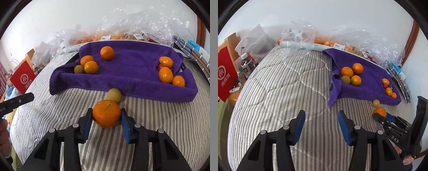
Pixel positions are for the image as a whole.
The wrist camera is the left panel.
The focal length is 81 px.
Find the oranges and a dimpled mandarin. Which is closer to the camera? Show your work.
Oranges: pixel (89, 64), depth ≈ 18.0 cm
Dimpled mandarin: pixel (106, 115), depth ≈ 9.7 cm
Compare the depths: 9.7 < 18.0
Answer: dimpled mandarin
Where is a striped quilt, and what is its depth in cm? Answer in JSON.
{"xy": [52, 105], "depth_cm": 15.9}
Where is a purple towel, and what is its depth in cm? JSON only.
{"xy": [131, 68], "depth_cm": 18.7}
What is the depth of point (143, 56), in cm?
21.0
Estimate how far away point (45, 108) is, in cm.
15.7
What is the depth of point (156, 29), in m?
0.23
